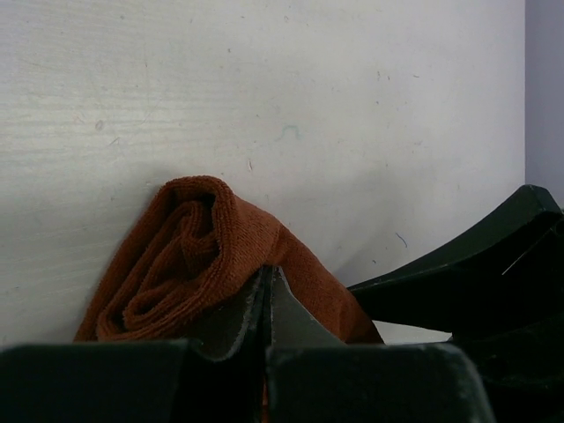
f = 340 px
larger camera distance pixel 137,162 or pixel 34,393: pixel 137,162
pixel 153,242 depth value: 13.8cm
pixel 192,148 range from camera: 15.5cm
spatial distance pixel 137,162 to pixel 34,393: 12.0cm
